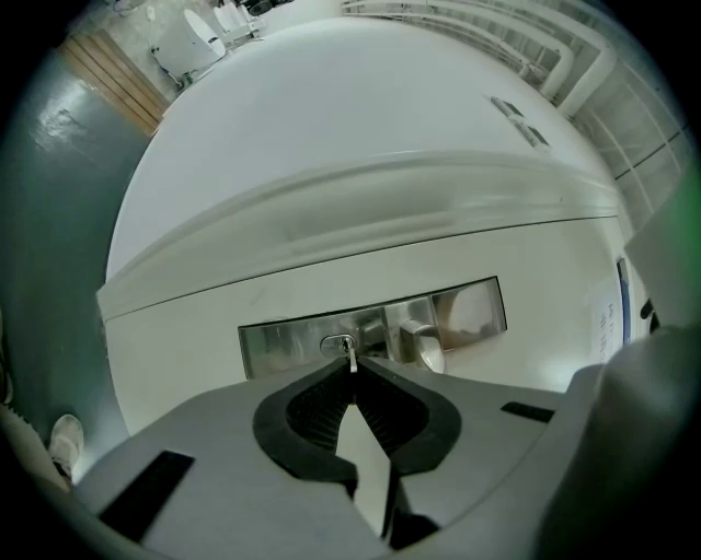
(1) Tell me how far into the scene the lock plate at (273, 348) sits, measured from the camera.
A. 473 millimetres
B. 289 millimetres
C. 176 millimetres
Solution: C
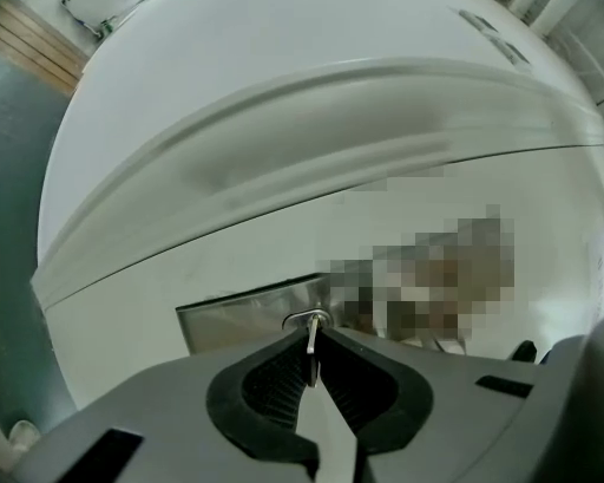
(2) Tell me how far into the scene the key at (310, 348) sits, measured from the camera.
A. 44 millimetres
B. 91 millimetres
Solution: B
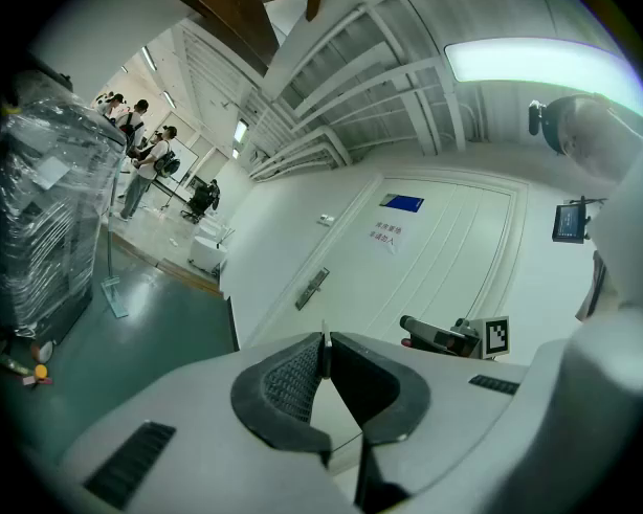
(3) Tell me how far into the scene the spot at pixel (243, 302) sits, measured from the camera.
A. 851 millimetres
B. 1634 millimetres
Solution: B
